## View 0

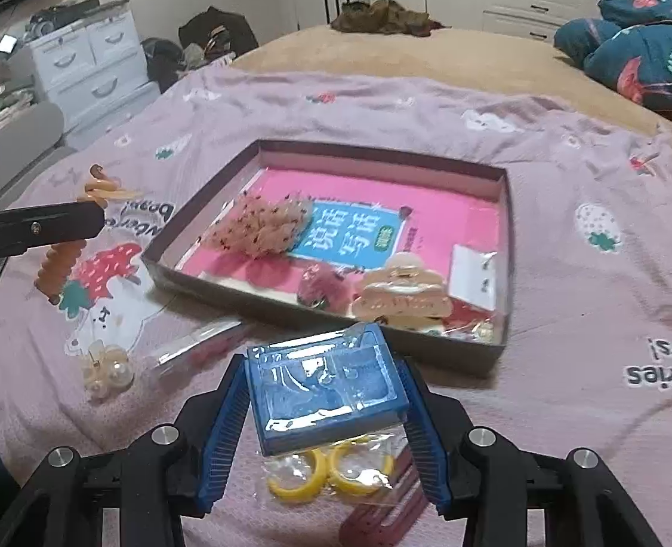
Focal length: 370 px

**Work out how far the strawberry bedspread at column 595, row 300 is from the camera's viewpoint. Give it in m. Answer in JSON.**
{"estimate_m": 0.257}

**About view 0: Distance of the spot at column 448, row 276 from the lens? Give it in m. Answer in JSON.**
{"estimate_m": 0.285}

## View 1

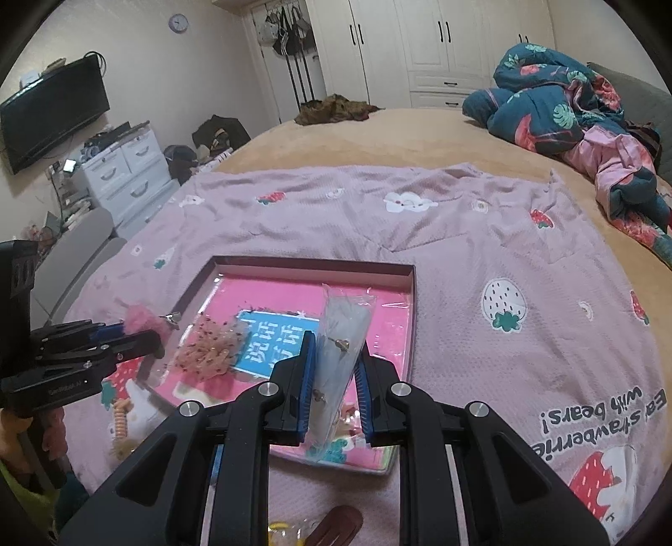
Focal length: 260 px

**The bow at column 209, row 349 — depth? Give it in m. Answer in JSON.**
{"estimate_m": 0.256}

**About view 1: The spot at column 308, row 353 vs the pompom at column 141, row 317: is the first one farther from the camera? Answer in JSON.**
{"estimate": false}

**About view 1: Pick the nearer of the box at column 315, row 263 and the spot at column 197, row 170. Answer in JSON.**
{"estimate": "box at column 315, row 263"}

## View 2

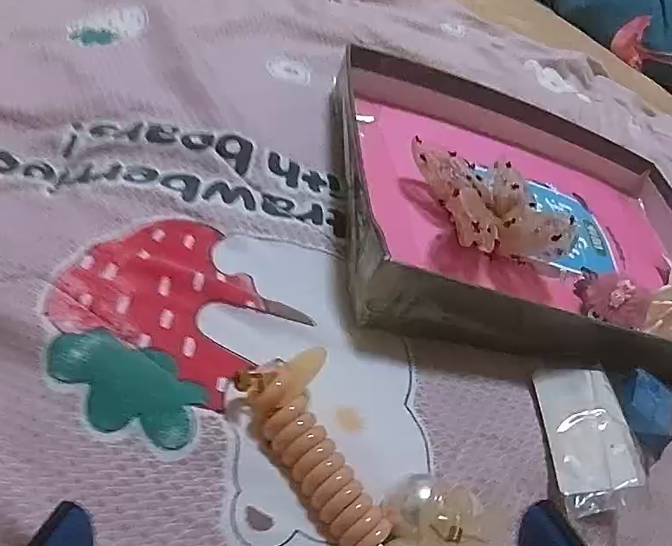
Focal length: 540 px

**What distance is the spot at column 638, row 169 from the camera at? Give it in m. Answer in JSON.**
{"estimate_m": 0.438}

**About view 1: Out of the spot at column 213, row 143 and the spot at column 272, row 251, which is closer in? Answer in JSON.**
{"estimate": "spot at column 272, row 251"}

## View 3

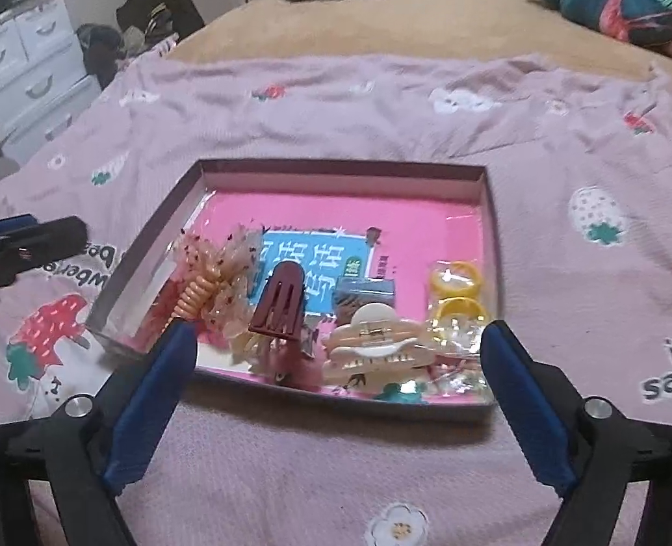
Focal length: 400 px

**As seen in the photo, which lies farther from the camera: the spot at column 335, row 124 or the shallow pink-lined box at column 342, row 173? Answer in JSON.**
{"estimate": "spot at column 335, row 124"}

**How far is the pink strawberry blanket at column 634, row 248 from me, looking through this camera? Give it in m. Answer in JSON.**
{"estimate_m": 0.280}

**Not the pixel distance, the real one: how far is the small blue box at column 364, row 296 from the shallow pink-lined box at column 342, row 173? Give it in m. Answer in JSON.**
{"estimate_m": 0.158}

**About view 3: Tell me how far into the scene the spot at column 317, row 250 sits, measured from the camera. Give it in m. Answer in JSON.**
{"estimate_m": 0.343}

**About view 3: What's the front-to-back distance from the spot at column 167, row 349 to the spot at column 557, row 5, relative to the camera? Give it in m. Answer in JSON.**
{"estimate_m": 0.797}

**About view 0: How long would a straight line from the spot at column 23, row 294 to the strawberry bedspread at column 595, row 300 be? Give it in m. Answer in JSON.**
{"estimate_m": 0.600}

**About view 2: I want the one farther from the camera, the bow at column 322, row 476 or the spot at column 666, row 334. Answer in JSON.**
{"estimate": "spot at column 666, row 334"}

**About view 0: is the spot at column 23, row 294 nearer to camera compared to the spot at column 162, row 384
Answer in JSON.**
{"estimate": false}

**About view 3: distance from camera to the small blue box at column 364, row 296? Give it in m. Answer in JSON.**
{"estimate_m": 0.271}

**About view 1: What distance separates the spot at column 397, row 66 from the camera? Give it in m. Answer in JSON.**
{"estimate_m": 1.708}

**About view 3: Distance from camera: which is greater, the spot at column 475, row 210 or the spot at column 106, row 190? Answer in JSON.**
{"estimate": "spot at column 106, row 190"}

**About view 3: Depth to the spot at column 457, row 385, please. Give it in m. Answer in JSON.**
{"estimate_m": 0.252}

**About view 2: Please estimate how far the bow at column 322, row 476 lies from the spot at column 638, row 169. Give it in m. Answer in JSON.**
{"estimate_m": 0.432}

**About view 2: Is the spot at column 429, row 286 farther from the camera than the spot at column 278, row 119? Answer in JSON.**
{"estimate": false}

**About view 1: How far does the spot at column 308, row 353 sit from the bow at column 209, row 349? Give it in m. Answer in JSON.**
{"estimate_m": 0.208}

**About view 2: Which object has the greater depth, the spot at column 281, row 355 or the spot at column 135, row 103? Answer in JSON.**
{"estimate": "spot at column 135, row 103"}

